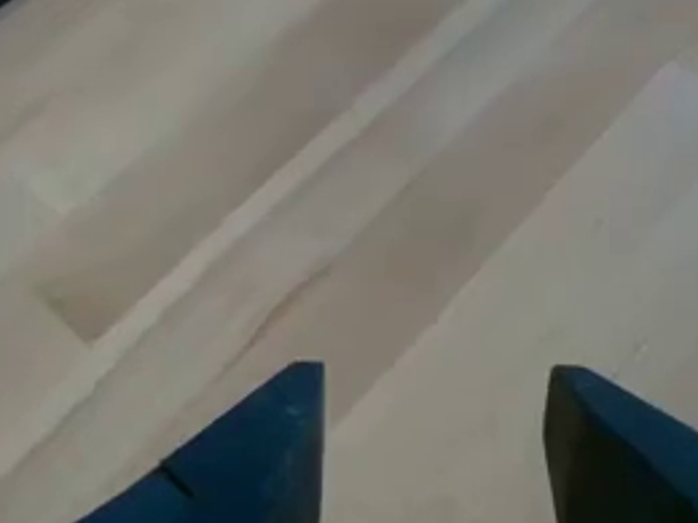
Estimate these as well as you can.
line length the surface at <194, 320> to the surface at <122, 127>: 0.10 meters
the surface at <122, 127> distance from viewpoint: 0.41 meters
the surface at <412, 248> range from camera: 0.41 meters
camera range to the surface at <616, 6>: 0.44 meters
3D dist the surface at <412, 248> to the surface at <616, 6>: 0.17 meters
